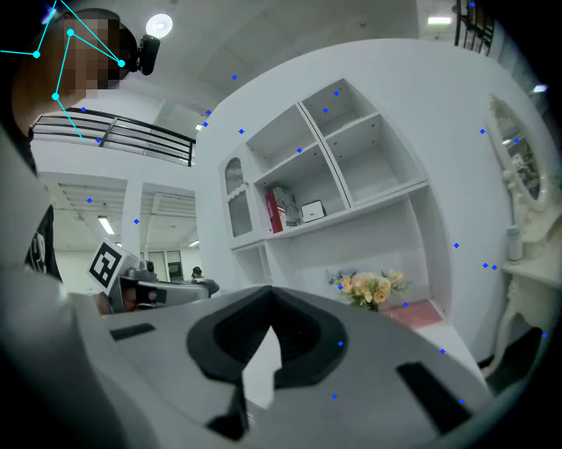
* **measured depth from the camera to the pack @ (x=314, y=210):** 521 millimeters
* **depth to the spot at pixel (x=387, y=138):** 398 millimeters
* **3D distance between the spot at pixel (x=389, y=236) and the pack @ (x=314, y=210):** 414 millimeters
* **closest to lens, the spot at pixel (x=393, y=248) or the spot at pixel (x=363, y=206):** the spot at pixel (x=363, y=206)
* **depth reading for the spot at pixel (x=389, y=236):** 528 millimeters
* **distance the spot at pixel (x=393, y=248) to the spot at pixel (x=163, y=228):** 4801 millimeters
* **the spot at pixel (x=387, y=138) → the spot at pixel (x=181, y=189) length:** 2281 millimeters
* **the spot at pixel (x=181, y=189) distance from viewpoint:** 1712 millimeters
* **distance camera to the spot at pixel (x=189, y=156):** 2075 millimeters
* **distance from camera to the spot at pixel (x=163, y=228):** 3289 millimeters
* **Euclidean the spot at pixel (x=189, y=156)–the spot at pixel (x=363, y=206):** 2796 millimeters
